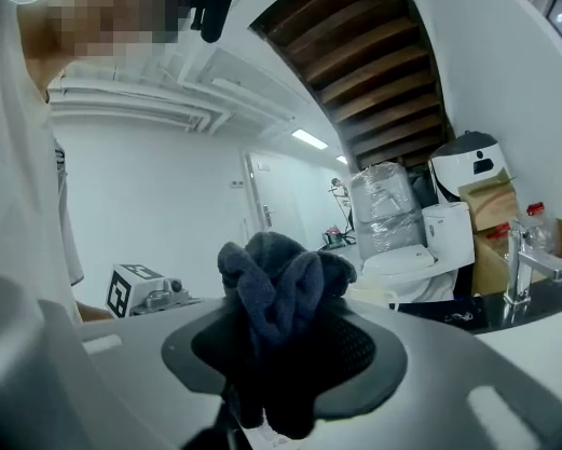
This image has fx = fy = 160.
What's the straight distance from the spot at (338, 226) over to the spot at (179, 302) (feet)? No need to be exact. Reply in plain English.
Answer: The distance is about 14 feet.
What's the straight distance from the spot at (255, 112) over to the spot at (251, 149) (feet)? No need to be exact. Reply in plain English.
Answer: The distance is about 2 feet.
What's the straight distance from the spot at (201, 199) over to the spot at (313, 64) (feet)? No need to be exact. Reply in plain English.
Answer: The distance is about 6 feet.
